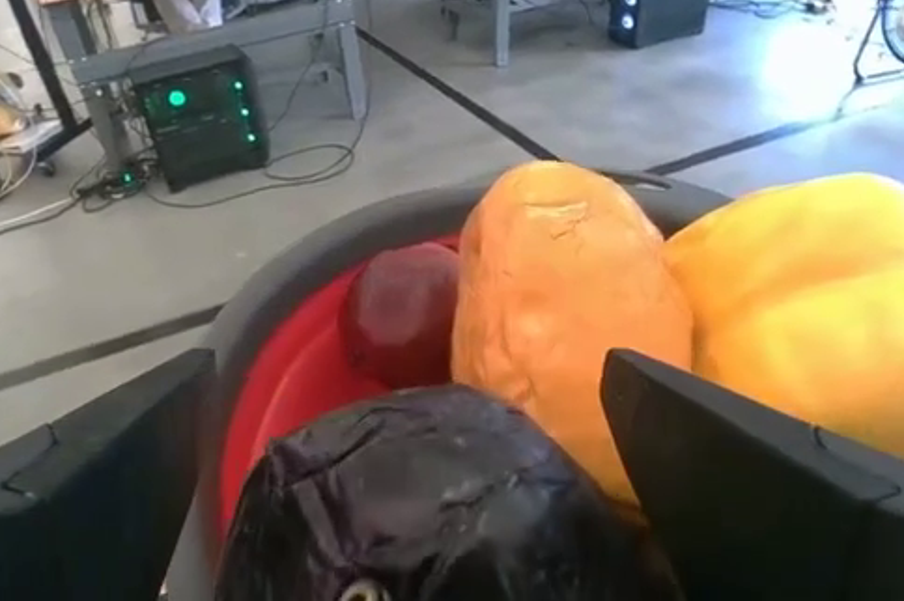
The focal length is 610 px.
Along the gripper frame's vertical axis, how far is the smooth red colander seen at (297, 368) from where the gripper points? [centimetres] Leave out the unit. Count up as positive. -4.2
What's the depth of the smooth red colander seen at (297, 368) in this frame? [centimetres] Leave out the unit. 19.9
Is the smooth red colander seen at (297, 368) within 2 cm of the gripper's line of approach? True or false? false
